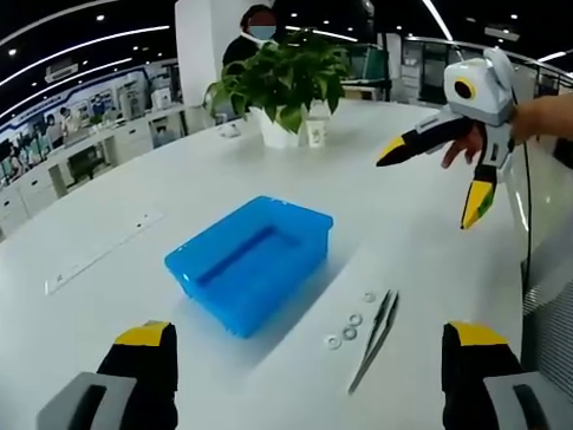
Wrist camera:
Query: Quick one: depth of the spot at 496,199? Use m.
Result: The camera is 0.373m from the spot at 496,199.
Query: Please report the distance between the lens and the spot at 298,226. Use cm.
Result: Somewhere near 32.5cm.
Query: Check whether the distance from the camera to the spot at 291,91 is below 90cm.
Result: yes
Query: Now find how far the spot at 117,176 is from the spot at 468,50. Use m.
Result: approx 6.362m
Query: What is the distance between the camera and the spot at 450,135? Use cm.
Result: I'd estimate 23.6cm.
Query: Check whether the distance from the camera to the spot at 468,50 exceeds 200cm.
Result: yes
